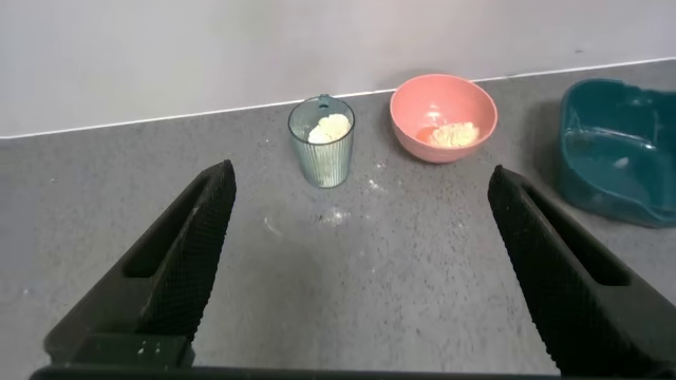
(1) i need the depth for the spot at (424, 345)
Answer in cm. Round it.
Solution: 38 cm
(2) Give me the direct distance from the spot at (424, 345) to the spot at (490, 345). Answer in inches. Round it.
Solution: 3 in
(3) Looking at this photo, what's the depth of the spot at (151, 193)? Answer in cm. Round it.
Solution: 51 cm
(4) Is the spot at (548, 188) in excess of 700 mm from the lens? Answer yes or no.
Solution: no
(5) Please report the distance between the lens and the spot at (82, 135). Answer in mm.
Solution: 593 mm
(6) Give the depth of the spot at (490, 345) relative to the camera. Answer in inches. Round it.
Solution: 15 in
